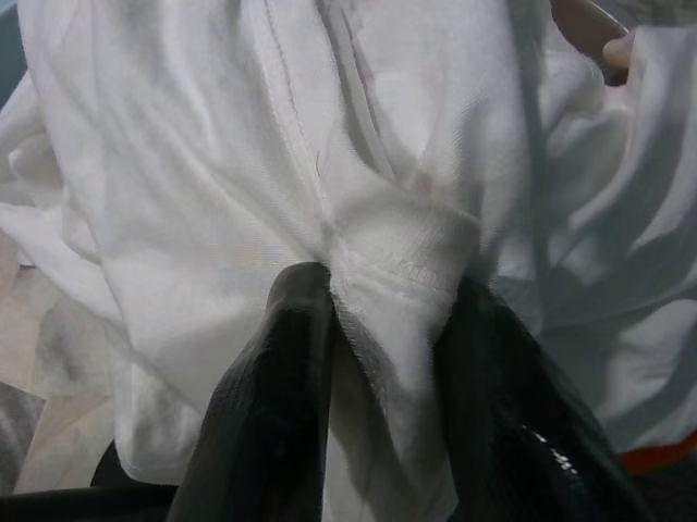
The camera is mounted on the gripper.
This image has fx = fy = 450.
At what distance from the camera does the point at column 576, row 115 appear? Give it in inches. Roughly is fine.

About 4 inches

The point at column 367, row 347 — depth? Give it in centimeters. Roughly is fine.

About 8 centimeters

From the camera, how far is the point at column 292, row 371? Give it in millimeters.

About 64 millimeters

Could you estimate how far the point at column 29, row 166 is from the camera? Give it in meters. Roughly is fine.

About 0.19 meters

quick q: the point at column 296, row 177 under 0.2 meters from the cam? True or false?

True

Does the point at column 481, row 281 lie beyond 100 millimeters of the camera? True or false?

False

